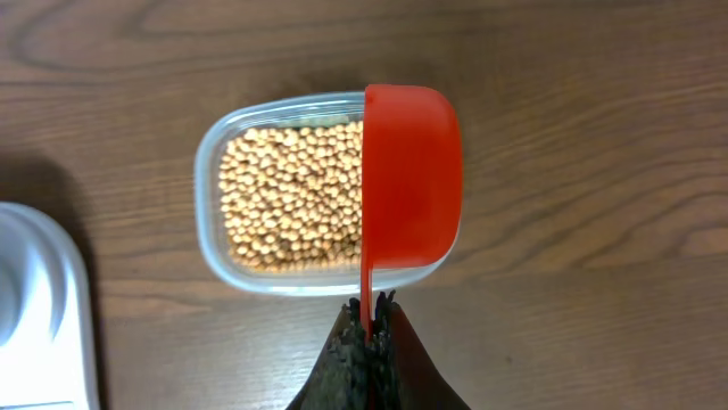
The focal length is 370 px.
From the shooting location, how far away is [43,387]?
11.31 inches

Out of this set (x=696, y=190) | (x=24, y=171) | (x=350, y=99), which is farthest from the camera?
(x=24, y=171)

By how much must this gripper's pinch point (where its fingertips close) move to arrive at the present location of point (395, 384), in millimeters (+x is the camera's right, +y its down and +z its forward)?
(6, -5, -35)

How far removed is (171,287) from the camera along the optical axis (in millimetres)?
305

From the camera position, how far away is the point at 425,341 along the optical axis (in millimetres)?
286

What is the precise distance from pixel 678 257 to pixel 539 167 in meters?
0.121

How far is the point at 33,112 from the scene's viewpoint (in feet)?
1.052

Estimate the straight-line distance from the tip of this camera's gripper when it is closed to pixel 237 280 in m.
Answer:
0.151

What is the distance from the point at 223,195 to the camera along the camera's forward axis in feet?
0.793

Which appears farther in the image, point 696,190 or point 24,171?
point 24,171

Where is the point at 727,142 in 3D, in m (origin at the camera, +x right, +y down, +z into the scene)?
(0.273, -0.045, 0.272)

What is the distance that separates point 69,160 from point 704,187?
1.675 feet

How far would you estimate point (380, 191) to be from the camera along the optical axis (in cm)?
9.6

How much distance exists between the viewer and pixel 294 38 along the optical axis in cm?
30.3

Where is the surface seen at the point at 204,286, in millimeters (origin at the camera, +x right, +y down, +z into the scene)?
(-129, 69, 303)

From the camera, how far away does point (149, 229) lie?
30.8cm

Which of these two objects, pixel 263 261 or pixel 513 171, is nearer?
pixel 263 261

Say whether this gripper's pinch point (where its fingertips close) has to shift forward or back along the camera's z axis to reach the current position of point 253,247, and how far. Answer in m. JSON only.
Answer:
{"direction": "forward", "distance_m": 0.143}

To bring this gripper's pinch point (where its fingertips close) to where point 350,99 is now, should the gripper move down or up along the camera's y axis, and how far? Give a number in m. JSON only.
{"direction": "up", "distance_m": 0.097}

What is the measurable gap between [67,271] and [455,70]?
1.132 ft

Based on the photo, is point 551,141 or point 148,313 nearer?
point 551,141

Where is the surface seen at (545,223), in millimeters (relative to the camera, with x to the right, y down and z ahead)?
(142, 16, 281)

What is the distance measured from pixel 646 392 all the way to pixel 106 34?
0.521 meters

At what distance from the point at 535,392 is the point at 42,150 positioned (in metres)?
0.453

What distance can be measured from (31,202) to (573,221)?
45.1 centimetres

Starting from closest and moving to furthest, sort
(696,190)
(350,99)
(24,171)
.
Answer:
(350,99), (696,190), (24,171)

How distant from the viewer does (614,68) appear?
0.922ft
